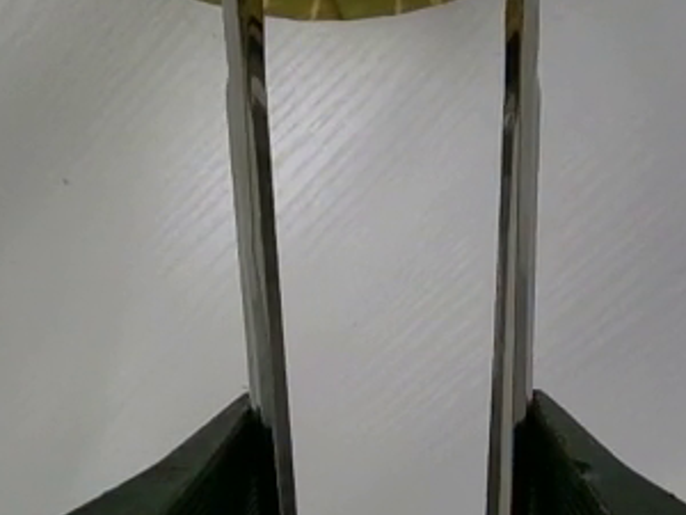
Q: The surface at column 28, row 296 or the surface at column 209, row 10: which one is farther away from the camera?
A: the surface at column 28, row 296
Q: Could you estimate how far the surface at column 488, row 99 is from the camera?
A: approximately 24.0 cm
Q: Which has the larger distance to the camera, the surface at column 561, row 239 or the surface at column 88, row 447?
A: the surface at column 88, row 447
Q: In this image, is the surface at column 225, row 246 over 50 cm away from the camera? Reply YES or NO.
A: NO
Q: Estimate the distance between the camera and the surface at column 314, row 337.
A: approximately 28.1 cm
